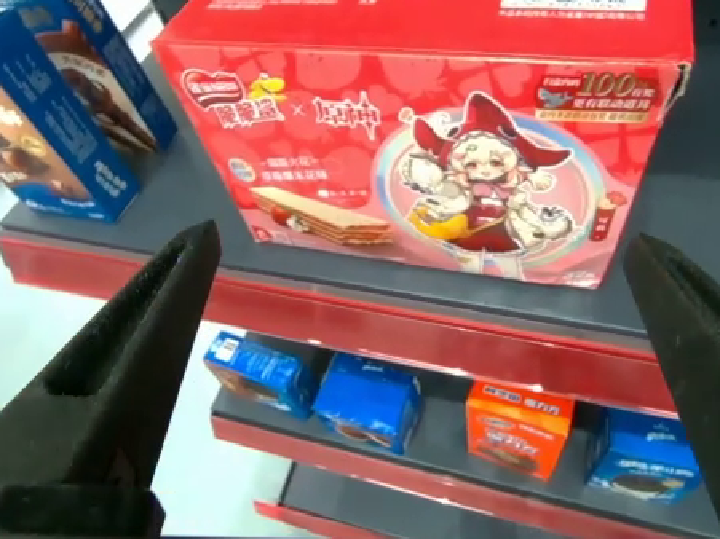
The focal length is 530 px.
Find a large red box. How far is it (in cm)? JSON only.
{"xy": [428, 115], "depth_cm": 22.7}
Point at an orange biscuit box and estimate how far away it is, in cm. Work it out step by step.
Position in the image: (516, 418)
Opposite edges: (466, 418), (566, 441)
Apparent size = sqrt((566 - 466)^2 + (441 - 418)^2) = 103 px
True size: about 10.3 cm
Depth = focal length * true size / apparent size = 530 * 10.3 / 103 = 53.0 cm
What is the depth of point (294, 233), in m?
0.33
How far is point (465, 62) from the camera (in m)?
0.20
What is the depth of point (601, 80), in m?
0.20
